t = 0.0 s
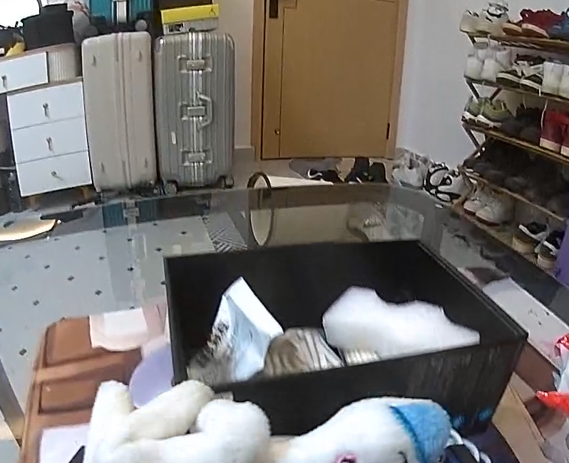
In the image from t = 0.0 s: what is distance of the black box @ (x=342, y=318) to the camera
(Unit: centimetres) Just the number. 25.8
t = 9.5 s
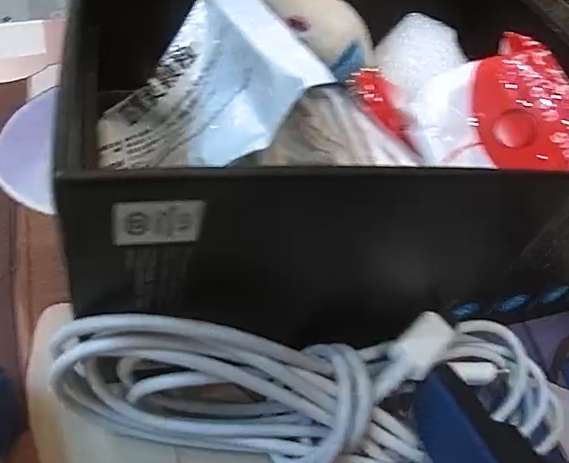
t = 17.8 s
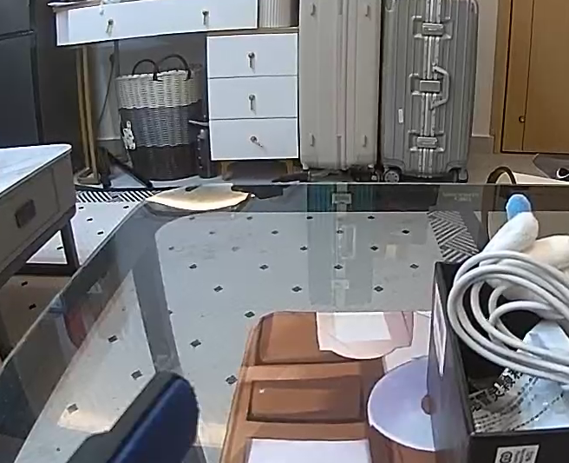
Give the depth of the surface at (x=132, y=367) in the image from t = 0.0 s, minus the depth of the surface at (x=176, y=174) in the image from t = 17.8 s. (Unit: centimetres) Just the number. -190.0
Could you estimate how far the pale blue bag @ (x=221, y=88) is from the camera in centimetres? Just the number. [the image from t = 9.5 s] 12.3
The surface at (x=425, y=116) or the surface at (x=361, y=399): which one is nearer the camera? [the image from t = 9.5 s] surface at (x=361, y=399)
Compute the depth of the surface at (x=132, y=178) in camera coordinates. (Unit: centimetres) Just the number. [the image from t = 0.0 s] 190.8
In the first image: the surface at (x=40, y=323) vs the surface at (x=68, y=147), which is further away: surface at (x=68, y=147)
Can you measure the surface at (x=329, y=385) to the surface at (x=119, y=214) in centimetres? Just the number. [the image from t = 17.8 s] 168.8
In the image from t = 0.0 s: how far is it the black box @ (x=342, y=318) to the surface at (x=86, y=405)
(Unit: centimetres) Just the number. 16.7
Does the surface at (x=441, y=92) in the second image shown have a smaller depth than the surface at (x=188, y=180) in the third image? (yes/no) Yes.
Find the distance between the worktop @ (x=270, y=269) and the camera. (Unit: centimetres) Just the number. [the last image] 42.9
